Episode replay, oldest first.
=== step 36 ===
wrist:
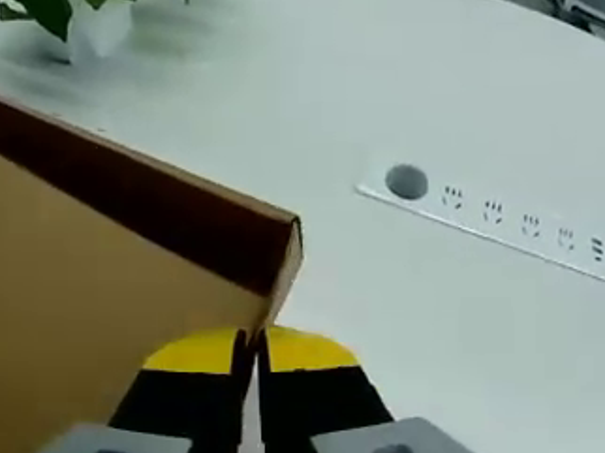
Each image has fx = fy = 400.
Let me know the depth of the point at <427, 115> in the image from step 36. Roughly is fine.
around 41 cm
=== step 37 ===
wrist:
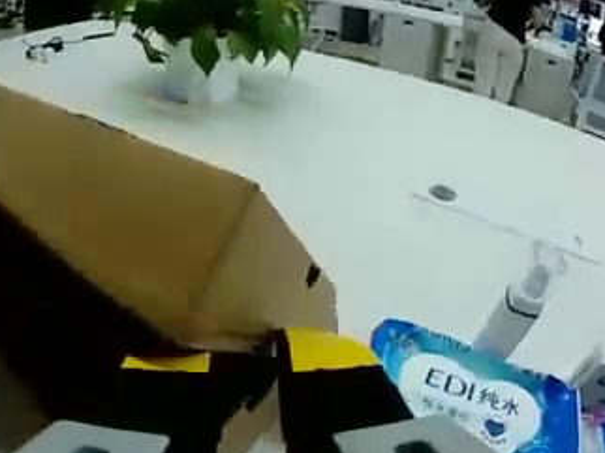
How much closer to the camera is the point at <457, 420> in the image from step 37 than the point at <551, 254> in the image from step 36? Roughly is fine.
10 cm
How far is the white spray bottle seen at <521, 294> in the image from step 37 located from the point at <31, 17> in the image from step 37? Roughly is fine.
around 322 cm
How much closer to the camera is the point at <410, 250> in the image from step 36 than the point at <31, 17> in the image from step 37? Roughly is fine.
179 cm
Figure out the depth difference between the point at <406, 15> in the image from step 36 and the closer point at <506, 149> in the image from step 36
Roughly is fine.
around 17 cm
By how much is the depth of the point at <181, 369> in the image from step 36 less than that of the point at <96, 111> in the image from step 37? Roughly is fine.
52 cm
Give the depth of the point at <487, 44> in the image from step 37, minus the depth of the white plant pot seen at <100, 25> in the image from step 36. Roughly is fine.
189 cm
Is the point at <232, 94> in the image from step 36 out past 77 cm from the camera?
nope
